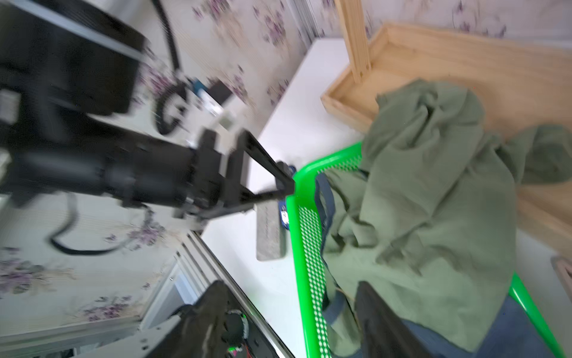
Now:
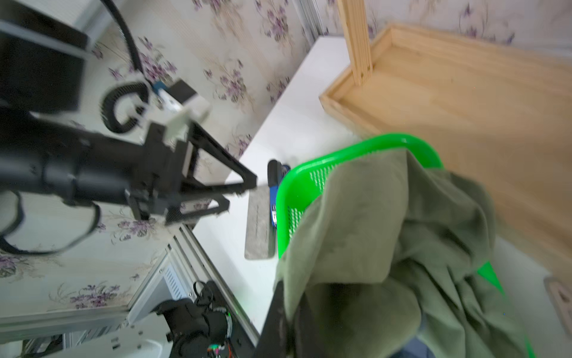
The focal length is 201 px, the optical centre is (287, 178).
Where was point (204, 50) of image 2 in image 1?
[206, 58]
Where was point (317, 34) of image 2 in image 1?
[313, 36]
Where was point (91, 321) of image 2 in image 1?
[104, 333]
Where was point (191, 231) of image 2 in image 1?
[200, 237]
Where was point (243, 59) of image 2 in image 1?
[243, 64]
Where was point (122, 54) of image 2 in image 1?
hidden
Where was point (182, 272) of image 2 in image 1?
[194, 278]
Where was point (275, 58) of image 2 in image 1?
[274, 61]
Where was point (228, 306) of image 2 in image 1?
[243, 308]
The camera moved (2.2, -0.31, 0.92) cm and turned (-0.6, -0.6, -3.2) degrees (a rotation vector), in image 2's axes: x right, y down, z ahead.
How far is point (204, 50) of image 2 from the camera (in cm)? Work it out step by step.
Match in image 1: (206, 58)
Lens distortion: small, but non-square pixels can throw off triangulation
Estimated depth: about 49.1 cm
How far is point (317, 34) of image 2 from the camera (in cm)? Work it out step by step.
Match in image 1: (313, 36)
Lens distortion: small, but non-square pixels can throw off triangulation
Estimated depth: about 67.2 cm
